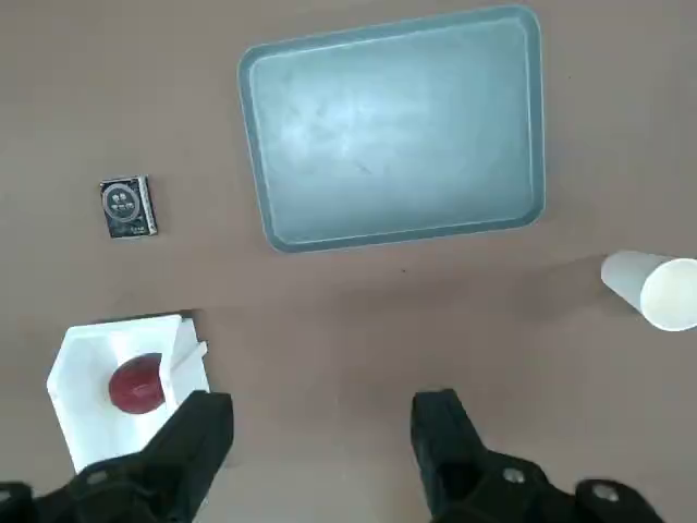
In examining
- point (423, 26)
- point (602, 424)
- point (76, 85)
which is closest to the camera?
point (423, 26)

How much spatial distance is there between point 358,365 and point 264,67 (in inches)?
15.89

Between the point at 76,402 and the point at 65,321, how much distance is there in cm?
13.3

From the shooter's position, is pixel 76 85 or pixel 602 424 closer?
pixel 76 85

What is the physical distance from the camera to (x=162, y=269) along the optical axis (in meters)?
0.571

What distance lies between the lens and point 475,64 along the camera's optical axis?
488 millimetres

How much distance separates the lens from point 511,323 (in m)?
0.560

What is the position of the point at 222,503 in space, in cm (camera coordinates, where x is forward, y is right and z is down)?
(65.8, -20.3, 37.5)

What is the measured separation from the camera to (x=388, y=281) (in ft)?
1.826

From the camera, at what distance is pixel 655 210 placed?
1.689 ft

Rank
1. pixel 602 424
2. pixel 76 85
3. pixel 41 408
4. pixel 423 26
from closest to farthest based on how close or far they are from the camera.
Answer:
pixel 423 26
pixel 76 85
pixel 602 424
pixel 41 408

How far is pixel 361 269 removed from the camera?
0.555 m

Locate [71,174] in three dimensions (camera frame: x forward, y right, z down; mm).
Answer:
(548, -368, -120)

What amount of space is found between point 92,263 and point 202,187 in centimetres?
19.3

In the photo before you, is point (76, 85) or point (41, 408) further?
point (41, 408)

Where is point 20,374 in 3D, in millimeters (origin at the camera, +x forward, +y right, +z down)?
(624, -496, 162)

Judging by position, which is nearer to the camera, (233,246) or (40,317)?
(233,246)

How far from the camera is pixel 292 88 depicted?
0.506 m

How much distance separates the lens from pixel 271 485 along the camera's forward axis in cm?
64.4

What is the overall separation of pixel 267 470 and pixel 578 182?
1.947 feet

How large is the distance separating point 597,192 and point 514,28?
217 millimetres

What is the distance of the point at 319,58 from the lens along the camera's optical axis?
0.496 m

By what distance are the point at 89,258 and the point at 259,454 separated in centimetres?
37.3
